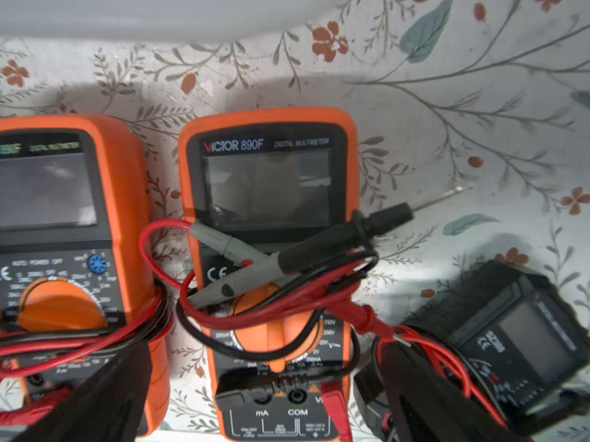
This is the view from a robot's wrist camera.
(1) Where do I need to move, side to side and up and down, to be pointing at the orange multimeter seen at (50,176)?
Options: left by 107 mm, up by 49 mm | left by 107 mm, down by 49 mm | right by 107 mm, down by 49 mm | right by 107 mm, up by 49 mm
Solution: left by 107 mm, up by 49 mm
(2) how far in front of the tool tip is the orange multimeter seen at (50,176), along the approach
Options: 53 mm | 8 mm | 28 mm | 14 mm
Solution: 53 mm
